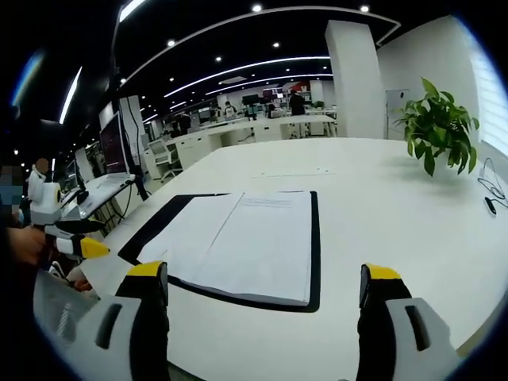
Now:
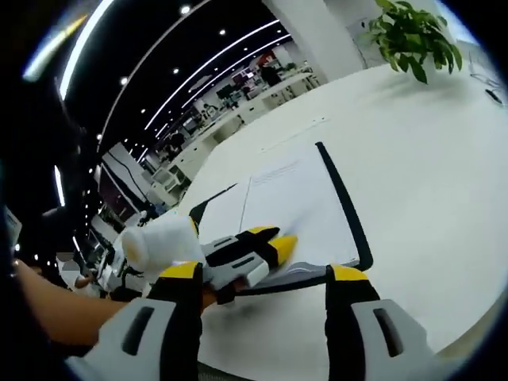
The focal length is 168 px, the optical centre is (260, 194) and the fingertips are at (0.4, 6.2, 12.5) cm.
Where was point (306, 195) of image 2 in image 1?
[284, 233]
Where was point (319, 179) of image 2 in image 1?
[301, 224]
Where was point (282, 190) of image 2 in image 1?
[265, 220]
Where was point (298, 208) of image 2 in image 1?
[273, 241]
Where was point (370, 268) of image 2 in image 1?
[314, 312]
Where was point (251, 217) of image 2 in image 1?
[229, 230]
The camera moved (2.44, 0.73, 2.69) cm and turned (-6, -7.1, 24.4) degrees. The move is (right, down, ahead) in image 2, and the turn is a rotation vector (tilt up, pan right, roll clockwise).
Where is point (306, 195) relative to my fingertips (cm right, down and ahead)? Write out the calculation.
Same point in image 1: (284, 233)
Lens distortion: small
Without the rotation = (284, 233) rotated by (6, 7.1, -24.4) degrees = (315, 198)
Parallax in x = 315 − 306 = 9 px, too small to triangulate
Estimated depth ≈ 26.9 cm
Right of the camera ≈ 7.6 cm
Down from the camera ≈ 0.2 cm
From the fingertips = (right, down, depth) − fingertips = (7.6, 0.2, 26.9) − (0.4, 6.2, 12.5) = (7.2, -6.0, 14.4) cm
Is that point where the fingertips would close? no
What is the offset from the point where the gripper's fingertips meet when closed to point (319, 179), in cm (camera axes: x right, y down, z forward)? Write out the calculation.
Same point in image 1: (301, 224)
Lens distortion: too large to triangulate
Estimated depth ≈ 27.7 cm
Right of the camera ≈ 10.2 cm
Down from the camera ≈ -2.6 cm
From the fingertips = (right, down, depth) − fingertips = (10.2, -2.6, 27.7) − (0.4, 6.2, 12.5) = (9.8, -8.8, 15.2) cm
Is that point where the fingertips would close? no
